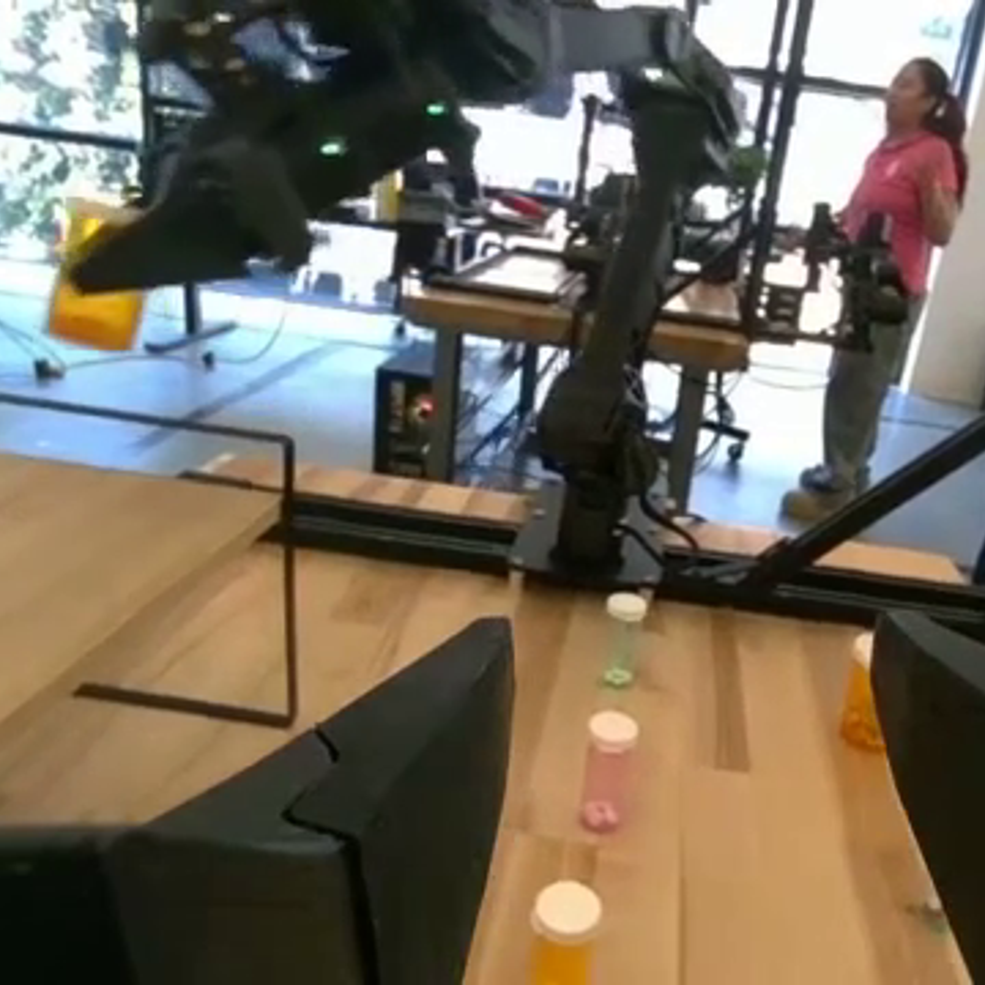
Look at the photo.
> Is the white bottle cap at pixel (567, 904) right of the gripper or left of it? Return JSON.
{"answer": "left"}
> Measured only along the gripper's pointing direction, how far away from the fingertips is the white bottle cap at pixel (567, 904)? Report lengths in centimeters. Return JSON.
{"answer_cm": 18.0}
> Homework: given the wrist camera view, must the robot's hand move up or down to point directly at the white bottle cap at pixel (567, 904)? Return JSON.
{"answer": "down"}
